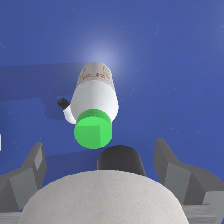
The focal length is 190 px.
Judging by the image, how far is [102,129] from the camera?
14.8cm

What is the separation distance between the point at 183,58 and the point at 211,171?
237 millimetres

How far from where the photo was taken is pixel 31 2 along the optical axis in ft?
0.777

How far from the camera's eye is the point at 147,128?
33.1 centimetres

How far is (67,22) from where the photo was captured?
0.249 metres

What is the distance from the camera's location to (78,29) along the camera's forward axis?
25.4 cm

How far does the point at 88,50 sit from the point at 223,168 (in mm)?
334

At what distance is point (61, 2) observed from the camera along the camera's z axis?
23.9 cm

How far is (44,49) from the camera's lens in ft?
0.861

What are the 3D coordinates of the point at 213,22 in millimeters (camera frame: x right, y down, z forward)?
(134, -118, 263)

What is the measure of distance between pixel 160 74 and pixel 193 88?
5.8cm

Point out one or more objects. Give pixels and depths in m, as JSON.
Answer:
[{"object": "bulb", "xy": [66, 110], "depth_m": 0.281}, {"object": "bottle", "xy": [94, 106], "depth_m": 0.160}]

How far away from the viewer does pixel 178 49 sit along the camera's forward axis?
27.5 cm

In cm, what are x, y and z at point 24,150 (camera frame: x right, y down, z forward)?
(-15.6, 6.8, 33.5)
